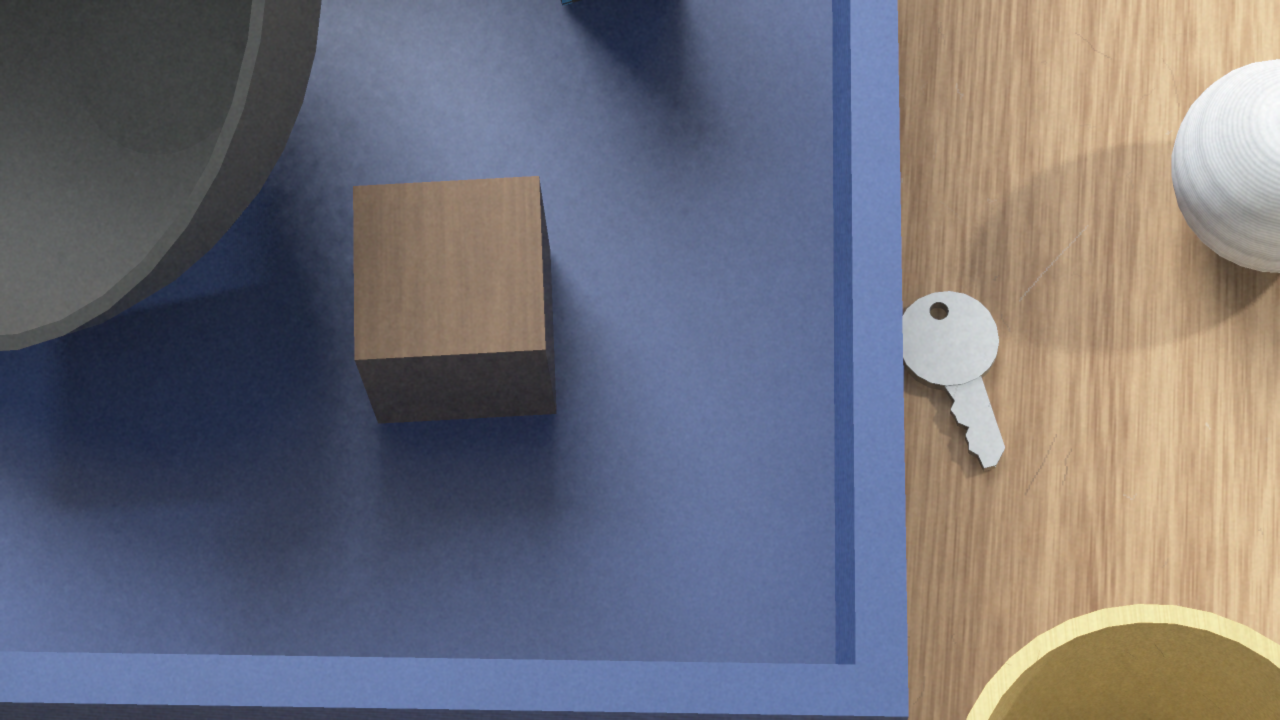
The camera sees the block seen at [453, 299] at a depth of 48.4 cm.
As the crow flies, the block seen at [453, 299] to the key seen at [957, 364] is 10.6 cm.
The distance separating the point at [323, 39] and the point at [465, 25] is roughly 3.1 cm.
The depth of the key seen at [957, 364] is 51.5 cm.
